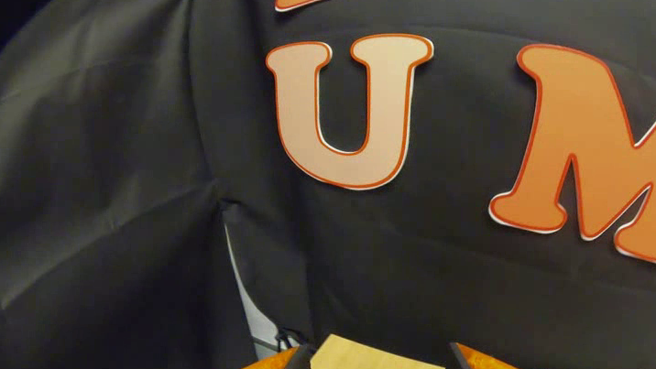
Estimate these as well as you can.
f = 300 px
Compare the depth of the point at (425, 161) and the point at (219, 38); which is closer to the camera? The point at (425, 161).
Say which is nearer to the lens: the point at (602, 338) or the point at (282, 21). The point at (602, 338).
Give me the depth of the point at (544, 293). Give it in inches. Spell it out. Fourteen inches.
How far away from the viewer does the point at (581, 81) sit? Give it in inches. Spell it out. Ten inches.
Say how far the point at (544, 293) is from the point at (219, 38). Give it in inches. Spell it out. Thirty-eight inches.
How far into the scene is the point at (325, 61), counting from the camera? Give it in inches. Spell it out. Twenty inches.
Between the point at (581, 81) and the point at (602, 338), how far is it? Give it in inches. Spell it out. Twenty inches.
